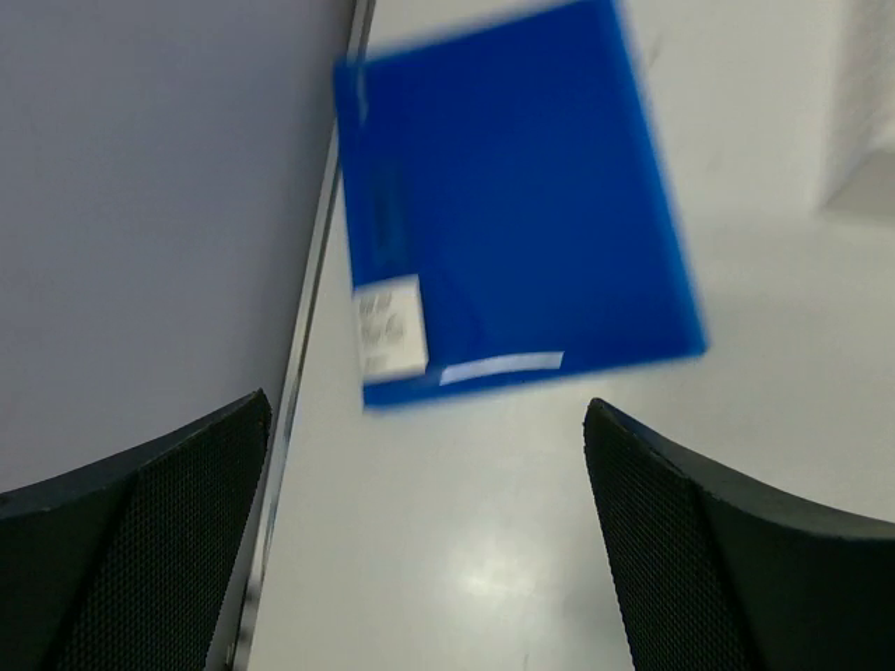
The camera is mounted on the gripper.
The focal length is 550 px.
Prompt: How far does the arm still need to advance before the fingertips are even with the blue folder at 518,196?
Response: Still 0.266 metres.

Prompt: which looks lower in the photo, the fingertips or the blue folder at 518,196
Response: In the photo, the fingertips appear lower than the blue folder at 518,196.

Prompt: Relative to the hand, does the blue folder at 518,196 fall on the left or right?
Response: My answer: right.

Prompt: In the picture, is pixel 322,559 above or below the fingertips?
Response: Pixel 322,559 appears below the fingertips in the picture.

